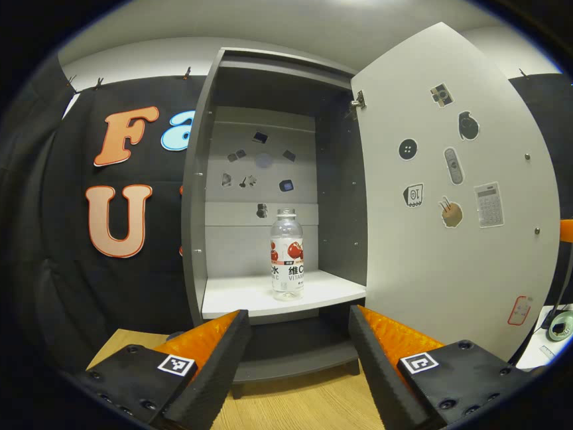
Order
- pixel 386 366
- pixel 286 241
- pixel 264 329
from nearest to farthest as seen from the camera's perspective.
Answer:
pixel 386 366 → pixel 286 241 → pixel 264 329

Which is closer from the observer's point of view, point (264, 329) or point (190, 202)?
point (190, 202)

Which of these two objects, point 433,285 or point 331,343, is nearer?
point 433,285

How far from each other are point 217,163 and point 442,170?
493 mm

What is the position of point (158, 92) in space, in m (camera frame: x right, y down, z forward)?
(-0.594, -0.629, 0.680)

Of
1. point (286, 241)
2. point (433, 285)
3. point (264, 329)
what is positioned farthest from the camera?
point (264, 329)

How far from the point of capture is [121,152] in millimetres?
595

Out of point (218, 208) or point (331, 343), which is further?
point (218, 208)

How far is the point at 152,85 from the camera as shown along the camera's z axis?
0.678 meters

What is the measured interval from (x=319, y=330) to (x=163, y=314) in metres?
0.528

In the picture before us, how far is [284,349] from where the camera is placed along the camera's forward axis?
34.5cm

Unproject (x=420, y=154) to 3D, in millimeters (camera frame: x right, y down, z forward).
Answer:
(174, -91, 226)

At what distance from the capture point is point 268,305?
0.285 meters

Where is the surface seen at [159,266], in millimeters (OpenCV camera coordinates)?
(-416, 187, 586)

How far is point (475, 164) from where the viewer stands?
0.150 m

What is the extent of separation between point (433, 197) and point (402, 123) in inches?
5.28

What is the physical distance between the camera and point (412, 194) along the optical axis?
247 millimetres

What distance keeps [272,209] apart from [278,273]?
27.8 centimetres

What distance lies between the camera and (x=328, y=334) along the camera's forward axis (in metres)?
0.396

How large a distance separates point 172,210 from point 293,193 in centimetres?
39.7

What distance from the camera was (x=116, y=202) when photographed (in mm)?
573

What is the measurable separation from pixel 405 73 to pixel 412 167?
17.8 cm

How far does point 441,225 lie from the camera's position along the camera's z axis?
0.201m
